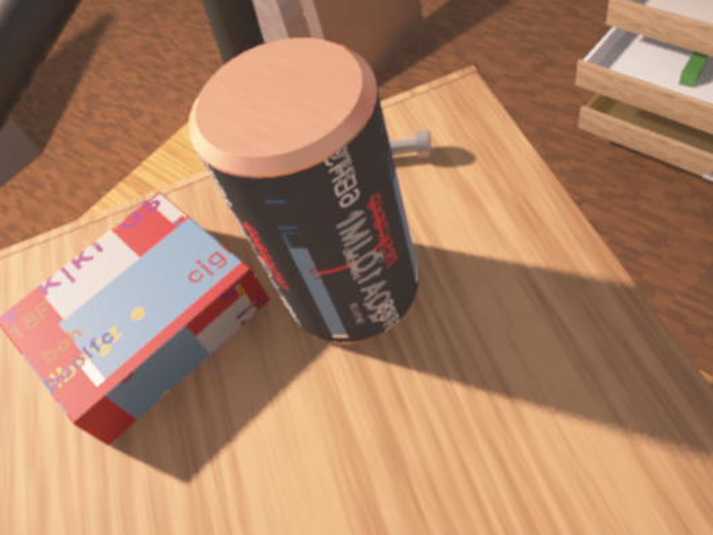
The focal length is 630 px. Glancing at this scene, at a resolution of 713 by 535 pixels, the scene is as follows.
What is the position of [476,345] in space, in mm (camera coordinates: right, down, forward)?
(54, 35, 282)

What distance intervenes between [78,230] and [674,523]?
338 mm

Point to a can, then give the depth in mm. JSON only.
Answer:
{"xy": [312, 183], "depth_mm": 206}

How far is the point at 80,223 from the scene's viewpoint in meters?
0.380

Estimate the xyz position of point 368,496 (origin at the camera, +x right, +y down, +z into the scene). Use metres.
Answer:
(0.005, 0.093, 0.254)

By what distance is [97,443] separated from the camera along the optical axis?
29.5 centimetres

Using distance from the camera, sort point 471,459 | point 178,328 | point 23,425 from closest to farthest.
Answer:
point 471,459
point 178,328
point 23,425

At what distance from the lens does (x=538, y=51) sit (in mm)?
2113

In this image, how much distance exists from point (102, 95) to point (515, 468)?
8.358ft

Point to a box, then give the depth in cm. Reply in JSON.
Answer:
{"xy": [132, 316], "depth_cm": 29.6}

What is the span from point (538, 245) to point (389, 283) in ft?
0.279

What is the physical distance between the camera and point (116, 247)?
323mm

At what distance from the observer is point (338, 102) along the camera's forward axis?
0.680ft

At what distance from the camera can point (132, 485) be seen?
27.9cm

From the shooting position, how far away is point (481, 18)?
2271mm

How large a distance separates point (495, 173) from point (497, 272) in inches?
2.51

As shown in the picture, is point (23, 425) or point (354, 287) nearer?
point (354, 287)

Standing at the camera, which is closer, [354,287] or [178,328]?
[354,287]

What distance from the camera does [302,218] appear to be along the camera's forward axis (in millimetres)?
218
